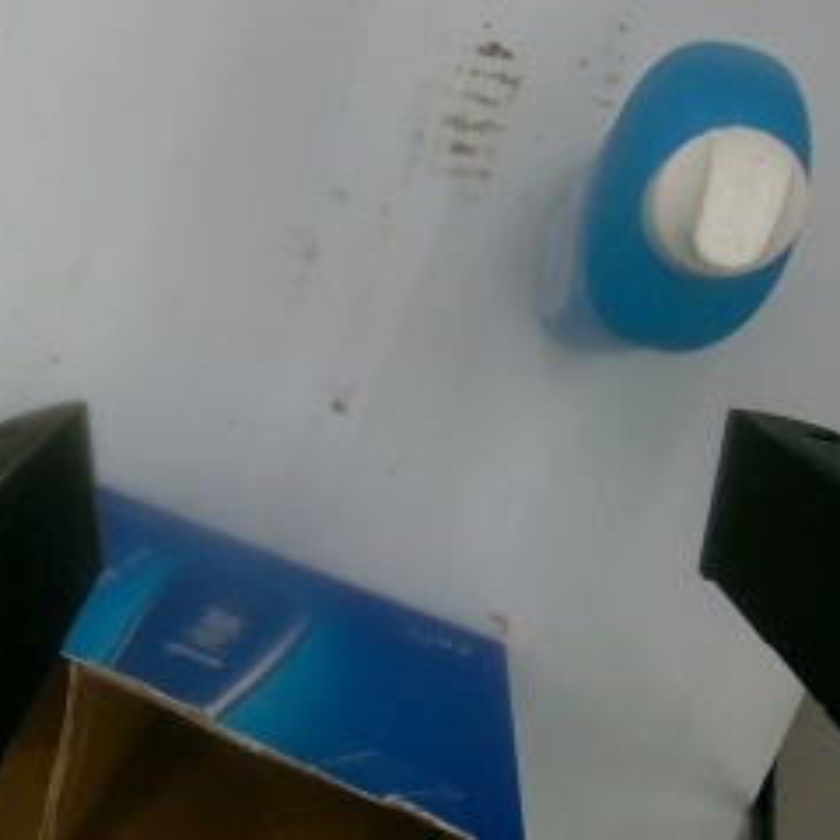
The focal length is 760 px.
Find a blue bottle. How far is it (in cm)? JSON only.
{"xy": [698, 187], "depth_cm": 16.7}
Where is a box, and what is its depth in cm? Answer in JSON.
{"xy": [292, 708], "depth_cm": 26.2}
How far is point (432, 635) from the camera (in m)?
0.363
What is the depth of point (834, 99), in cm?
32.7
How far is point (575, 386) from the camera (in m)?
0.361
